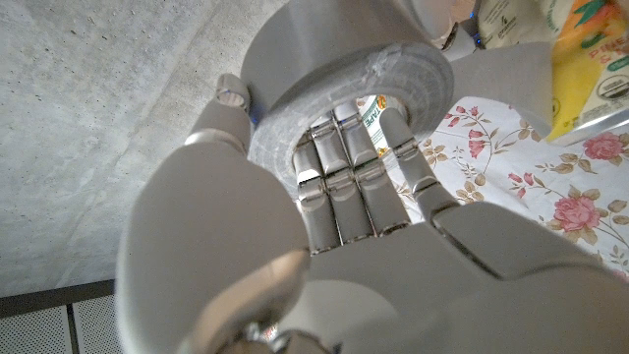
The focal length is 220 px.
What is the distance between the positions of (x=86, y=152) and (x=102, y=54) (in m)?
0.32

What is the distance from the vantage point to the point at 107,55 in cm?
62.0

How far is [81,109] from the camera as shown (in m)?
0.66

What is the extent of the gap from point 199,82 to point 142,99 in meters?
0.19

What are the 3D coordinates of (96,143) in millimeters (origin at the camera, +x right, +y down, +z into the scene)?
(-738, -138, 736)

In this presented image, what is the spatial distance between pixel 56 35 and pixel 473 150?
3.332ft

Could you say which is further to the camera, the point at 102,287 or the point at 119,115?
the point at 102,287

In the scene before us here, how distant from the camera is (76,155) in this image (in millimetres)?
721

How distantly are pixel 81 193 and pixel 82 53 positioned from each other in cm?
47.3

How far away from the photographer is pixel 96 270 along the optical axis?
1059 mm

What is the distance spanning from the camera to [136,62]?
66.8 cm

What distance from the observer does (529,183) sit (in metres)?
0.41

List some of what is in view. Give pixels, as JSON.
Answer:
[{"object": "grey strip", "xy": [511, 73]}]

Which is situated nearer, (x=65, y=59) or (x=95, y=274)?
(x=65, y=59)

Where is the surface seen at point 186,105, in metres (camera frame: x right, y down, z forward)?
(-0.496, -0.289, 0.838)

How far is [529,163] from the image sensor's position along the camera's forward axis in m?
0.41

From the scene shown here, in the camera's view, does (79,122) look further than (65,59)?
Yes

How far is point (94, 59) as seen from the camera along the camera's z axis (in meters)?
0.61
